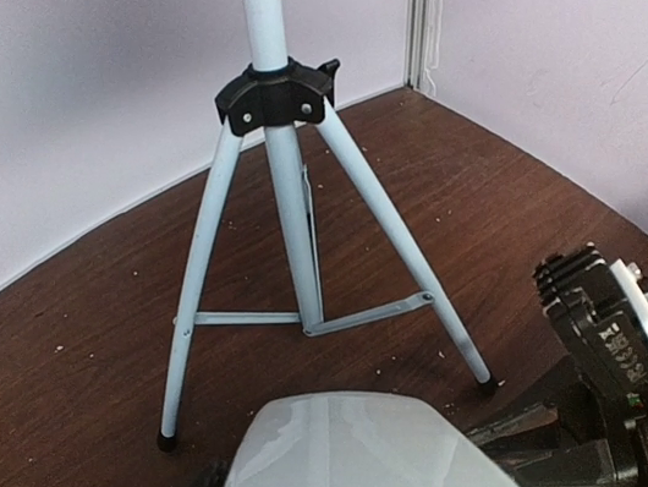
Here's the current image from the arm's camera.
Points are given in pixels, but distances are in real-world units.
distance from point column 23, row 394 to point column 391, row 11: 84.9 cm
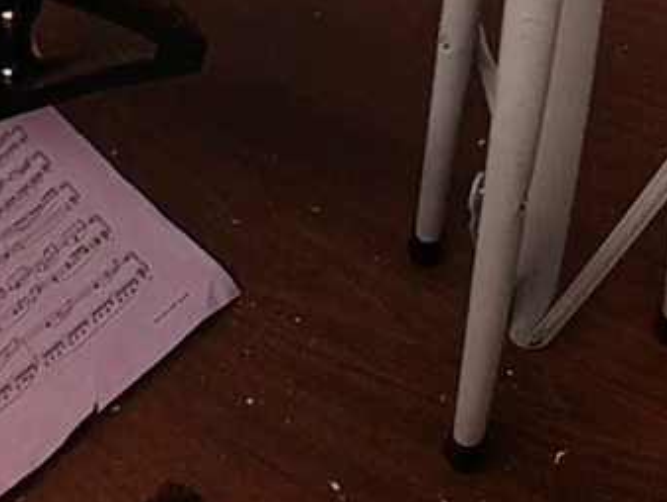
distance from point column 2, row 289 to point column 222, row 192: 15.5 cm
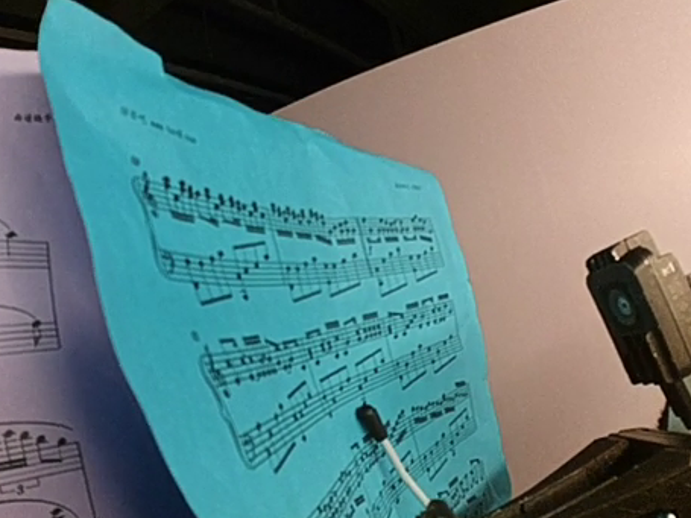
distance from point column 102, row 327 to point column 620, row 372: 55.0 cm
